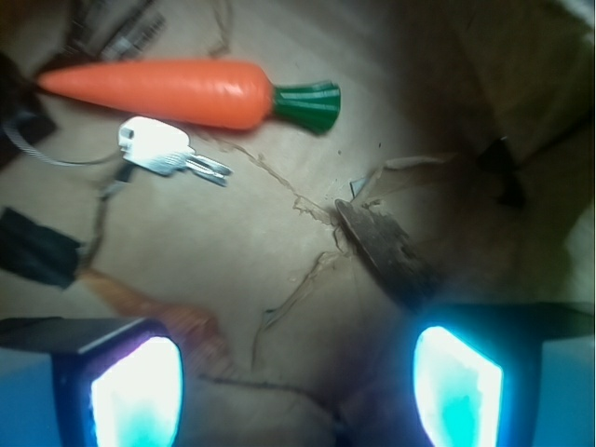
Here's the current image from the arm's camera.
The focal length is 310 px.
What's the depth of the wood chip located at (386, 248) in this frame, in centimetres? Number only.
15.2
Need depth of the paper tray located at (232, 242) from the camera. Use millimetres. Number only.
153
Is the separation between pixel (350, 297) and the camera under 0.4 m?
Yep
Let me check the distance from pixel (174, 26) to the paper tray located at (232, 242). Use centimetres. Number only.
11.0
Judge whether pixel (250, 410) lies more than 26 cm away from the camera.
Nope
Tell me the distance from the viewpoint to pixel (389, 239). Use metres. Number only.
0.152
